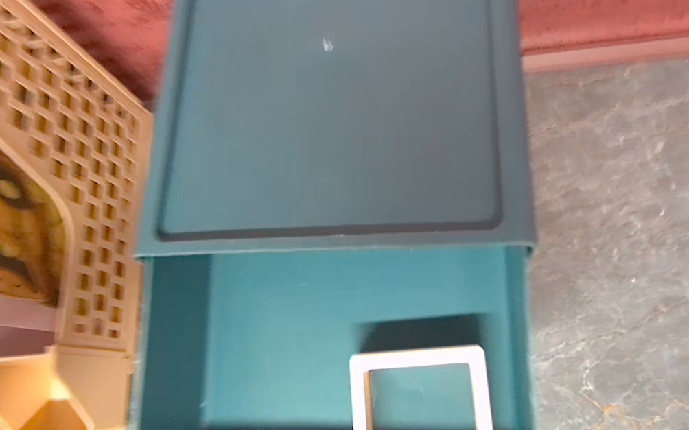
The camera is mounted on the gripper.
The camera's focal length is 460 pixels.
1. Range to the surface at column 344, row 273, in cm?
26.5 cm.
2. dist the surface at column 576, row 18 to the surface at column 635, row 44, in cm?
6.2 cm.
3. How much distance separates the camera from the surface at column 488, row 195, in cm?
19.4 cm.
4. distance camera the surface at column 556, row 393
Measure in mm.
358 mm.
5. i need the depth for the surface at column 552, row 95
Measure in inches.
17.2 in.
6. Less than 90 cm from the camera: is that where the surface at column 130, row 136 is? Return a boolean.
True
